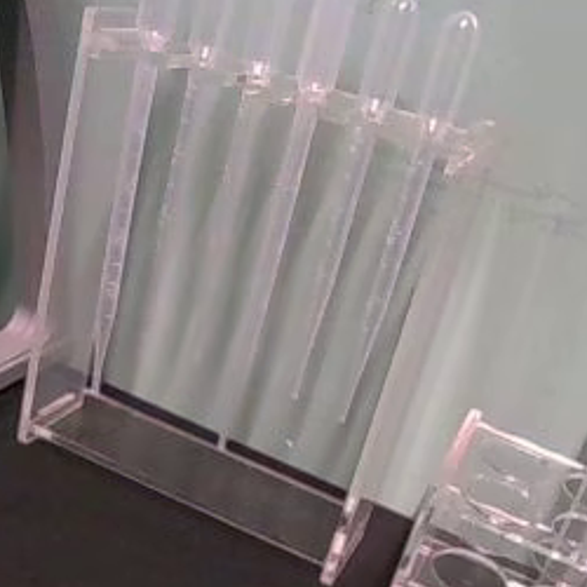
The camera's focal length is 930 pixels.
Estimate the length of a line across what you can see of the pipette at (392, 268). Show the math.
Physical size ≈ 17.8 cm
Endpoints: (351, 412), (466, 12)
Apparent size = √((466 - 351)² + (412 - 12)²) = 416 px
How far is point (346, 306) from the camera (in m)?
0.41
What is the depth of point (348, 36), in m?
0.34
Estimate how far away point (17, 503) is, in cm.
36.6
